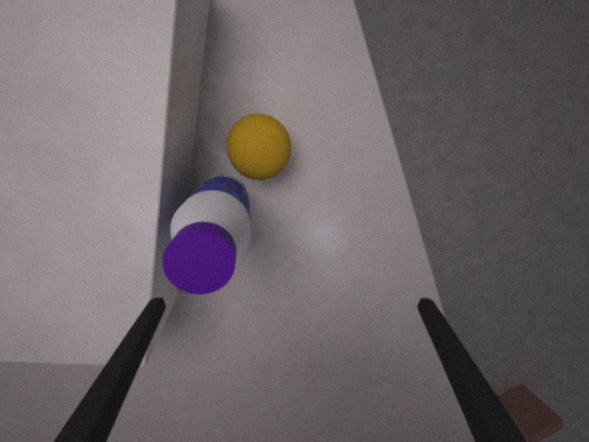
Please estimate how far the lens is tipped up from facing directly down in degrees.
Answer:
19°
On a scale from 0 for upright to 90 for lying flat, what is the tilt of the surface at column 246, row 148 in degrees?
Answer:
65°
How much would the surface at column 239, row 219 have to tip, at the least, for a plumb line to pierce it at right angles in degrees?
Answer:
71°
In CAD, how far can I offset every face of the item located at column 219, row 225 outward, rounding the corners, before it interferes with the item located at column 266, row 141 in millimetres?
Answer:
8 millimetres
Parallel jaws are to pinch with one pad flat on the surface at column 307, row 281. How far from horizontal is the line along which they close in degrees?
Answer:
90°
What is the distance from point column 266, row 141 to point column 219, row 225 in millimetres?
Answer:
82 millimetres
